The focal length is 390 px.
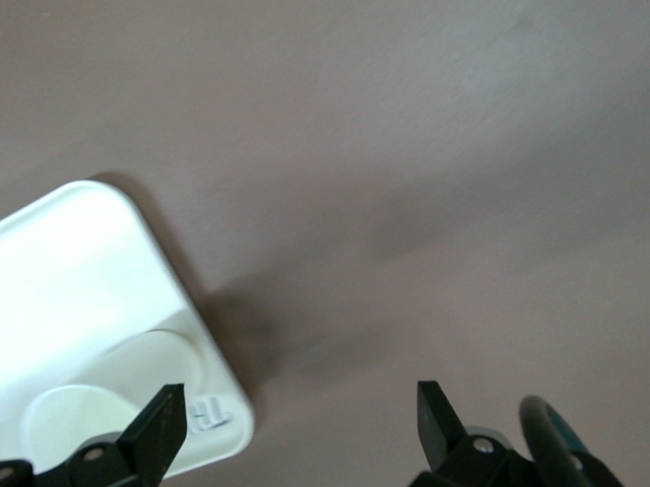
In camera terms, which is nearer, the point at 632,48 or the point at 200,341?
the point at 632,48

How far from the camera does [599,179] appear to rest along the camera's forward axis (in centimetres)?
22.5

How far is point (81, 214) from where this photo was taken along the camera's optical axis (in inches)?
10.15

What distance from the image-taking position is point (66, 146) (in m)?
0.253

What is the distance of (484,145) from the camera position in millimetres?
228

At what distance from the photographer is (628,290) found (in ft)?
0.786

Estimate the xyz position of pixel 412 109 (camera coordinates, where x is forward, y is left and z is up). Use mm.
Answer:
(227, -49, 79)

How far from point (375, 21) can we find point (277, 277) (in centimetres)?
16.4

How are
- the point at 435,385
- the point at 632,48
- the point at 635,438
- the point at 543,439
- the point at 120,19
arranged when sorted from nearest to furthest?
the point at 543,439 < the point at 435,385 < the point at 632,48 < the point at 120,19 < the point at 635,438

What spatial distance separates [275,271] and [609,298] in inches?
8.31

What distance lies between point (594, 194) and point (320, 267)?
0.169 metres

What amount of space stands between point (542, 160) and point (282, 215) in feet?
0.518

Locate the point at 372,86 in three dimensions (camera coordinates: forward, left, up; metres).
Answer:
(0.226, -0.026, 0.091)

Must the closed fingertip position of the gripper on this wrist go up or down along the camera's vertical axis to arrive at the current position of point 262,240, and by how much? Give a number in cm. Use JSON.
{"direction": "up", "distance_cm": 6.2}

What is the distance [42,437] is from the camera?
0.211 meters

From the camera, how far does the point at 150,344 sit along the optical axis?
26.3 cm

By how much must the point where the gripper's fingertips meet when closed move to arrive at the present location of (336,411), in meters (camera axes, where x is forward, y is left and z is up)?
(0.118, -0.018, -0.060)

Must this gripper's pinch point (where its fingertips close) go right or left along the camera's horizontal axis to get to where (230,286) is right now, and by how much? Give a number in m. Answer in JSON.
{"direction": "left", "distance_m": 0.055}

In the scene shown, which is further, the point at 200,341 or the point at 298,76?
the point at 200,341

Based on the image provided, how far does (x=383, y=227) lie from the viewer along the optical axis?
0.246 metres

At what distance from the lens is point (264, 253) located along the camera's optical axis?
0.258 meters

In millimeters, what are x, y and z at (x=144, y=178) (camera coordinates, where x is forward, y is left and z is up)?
(253, 118, 43)

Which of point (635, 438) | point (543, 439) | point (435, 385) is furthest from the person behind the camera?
point (635, 438)

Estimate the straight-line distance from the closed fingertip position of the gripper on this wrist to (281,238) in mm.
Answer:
112

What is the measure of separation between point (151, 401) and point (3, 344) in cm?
24.1

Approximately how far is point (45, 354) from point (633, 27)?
1.404 feet

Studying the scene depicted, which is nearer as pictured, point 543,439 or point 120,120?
point 543,439
